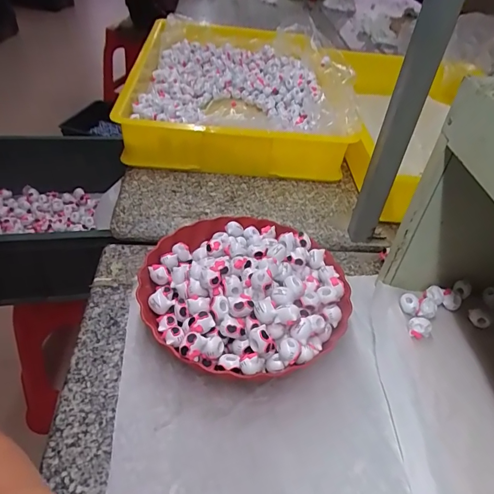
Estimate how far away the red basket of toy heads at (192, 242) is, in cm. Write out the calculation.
Edges: (135, 295), (351, 295)
Actual span ≈ 25.8 cm
Span in pixels = 351 - 135 = 216 px
Focal length ≈ 410 px
Depth = focal length × actual span / span in pixels = 410 × 25.8 / 216 = 49.0 cm
